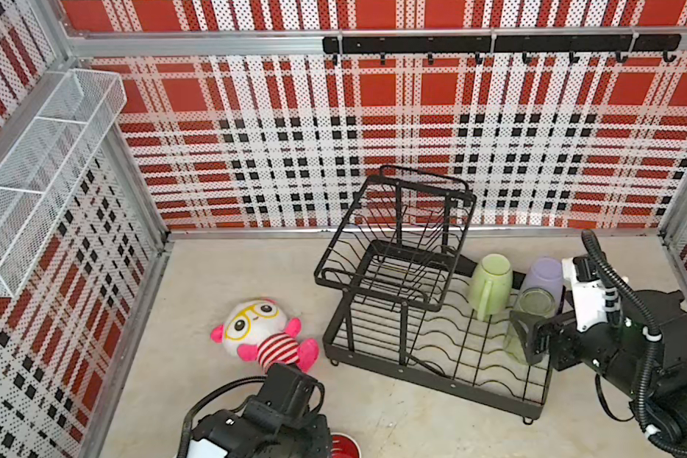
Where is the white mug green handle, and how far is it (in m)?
(490, 287), 0.991 m
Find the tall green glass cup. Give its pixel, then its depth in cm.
(527, 299), 91.6 cm
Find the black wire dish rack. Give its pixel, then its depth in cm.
(406, 308), 81.3 cm
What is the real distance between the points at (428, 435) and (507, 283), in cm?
31.3
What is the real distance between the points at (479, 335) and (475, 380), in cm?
10.0
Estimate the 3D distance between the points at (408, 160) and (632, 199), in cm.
51.8
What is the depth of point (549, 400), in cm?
91.0
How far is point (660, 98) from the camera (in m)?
1.02
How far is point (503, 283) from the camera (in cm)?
100.1
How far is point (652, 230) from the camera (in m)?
1.25
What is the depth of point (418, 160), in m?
1.16
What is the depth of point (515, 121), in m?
1.07
